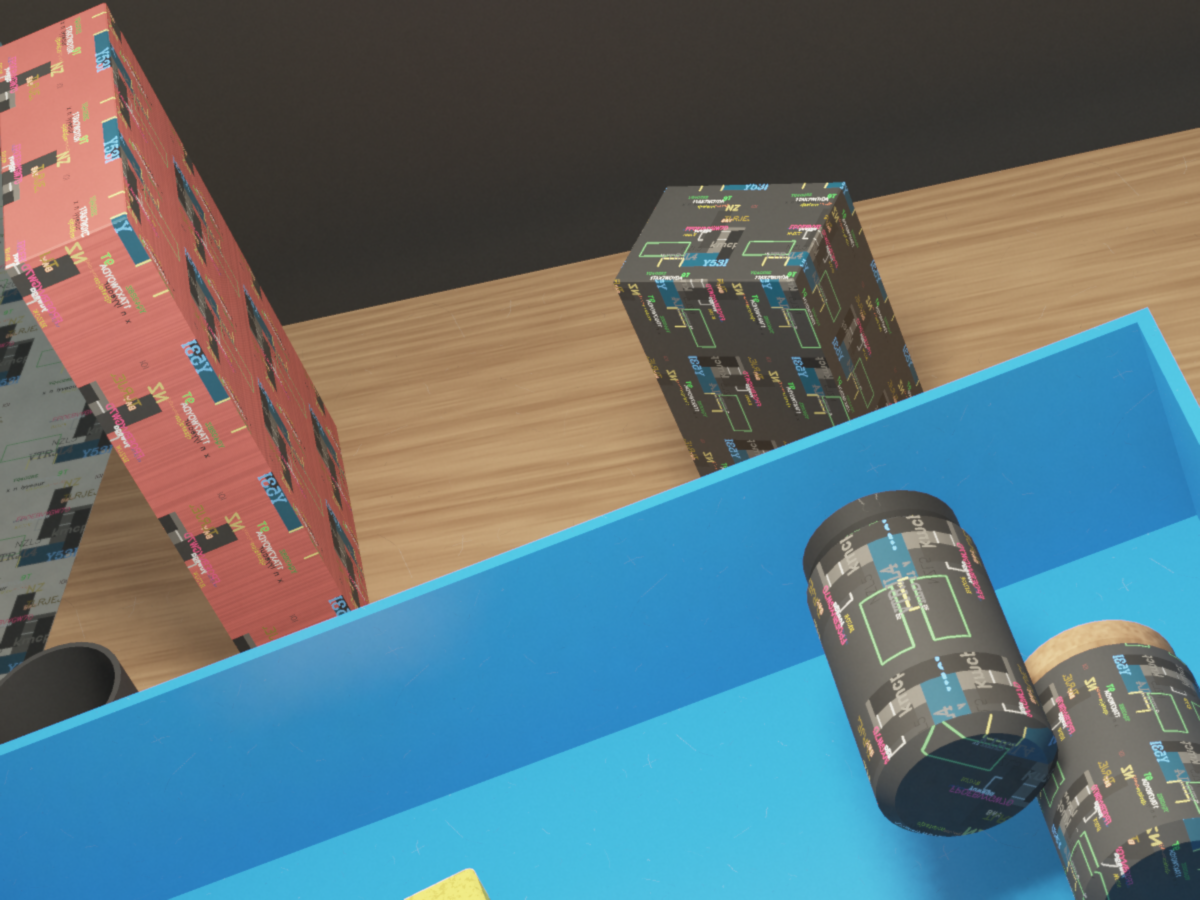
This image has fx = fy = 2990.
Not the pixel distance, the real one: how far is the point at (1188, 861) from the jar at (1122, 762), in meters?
0.05 meters
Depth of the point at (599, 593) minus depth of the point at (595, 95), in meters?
-0.34 meters
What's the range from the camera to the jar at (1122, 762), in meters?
1.15 meters
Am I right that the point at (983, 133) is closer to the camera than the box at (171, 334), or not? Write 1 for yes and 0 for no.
0
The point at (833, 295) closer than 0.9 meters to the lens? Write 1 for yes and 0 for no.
0
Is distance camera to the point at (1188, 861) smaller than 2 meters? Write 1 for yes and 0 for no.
1
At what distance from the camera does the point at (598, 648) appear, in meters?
1.34 meters
